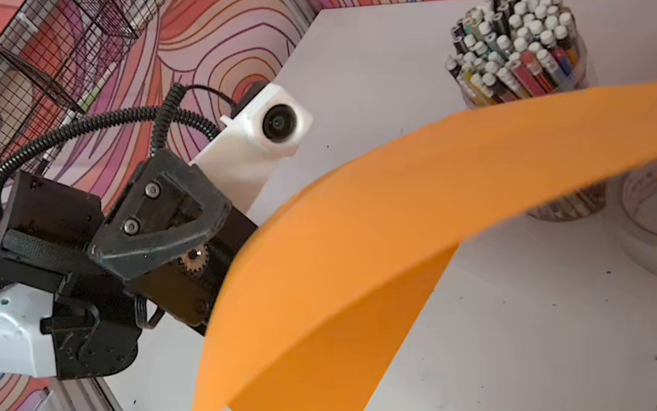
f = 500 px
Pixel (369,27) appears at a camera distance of 84 cm.
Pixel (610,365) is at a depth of 45 cm.
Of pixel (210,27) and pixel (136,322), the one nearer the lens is pixel (136,322).
